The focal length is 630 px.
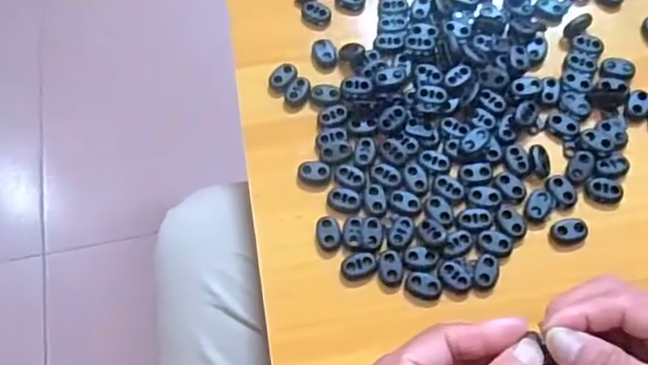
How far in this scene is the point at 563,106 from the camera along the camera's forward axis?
0.41 m

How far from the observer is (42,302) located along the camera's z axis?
91.1 cm

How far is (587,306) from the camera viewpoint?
1.029ft

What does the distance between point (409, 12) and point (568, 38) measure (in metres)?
0.11

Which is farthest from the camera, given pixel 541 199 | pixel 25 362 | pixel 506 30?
pixel 25 362

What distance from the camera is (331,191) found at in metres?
0.40

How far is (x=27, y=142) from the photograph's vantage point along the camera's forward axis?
100.1 cm

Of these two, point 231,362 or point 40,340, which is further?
point 40,340

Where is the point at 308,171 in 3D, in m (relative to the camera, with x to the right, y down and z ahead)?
(-0.010, -0.007, 0.404)

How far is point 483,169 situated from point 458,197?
0.96 inches

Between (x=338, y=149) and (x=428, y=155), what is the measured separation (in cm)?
5.8

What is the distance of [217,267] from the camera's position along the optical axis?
1.408 ft

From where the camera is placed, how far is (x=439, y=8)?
443 millimetres

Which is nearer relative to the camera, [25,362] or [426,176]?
[426,176]

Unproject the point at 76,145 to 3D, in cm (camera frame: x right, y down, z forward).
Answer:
(-39.4, -5.8, 100.8)

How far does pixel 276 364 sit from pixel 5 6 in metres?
0.99

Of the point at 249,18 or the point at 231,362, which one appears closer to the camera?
the point at 231,362

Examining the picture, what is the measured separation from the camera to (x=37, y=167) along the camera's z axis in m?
0.98

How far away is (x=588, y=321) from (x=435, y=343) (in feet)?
0.25

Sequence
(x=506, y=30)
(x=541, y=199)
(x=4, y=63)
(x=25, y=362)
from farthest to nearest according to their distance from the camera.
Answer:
(x=4, y=63) → (x=25, y=362) → (x=506, y=30) → (x=541, y=199)

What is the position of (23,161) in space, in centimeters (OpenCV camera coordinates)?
(-46.9, -3.2, 98.7)

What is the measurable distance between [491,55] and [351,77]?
9.4 cm

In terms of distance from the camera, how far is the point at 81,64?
3.569 feet
